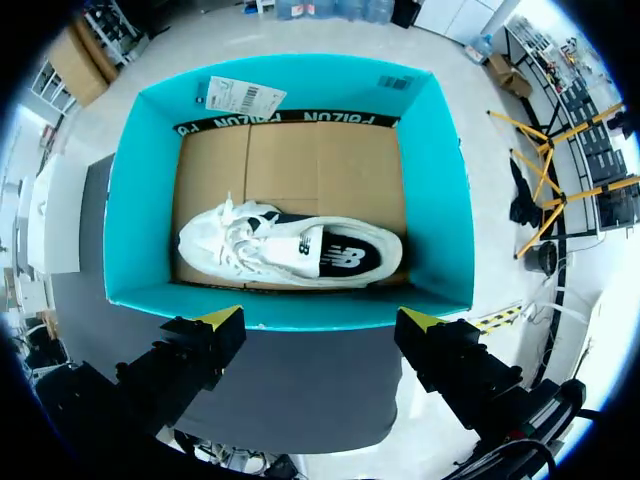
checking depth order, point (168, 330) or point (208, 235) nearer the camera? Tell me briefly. Point (168, 330), it seems.
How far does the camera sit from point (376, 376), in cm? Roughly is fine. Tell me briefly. 30 centimetres, roughly.
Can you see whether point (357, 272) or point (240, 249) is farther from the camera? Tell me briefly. It would be point (357, 272).
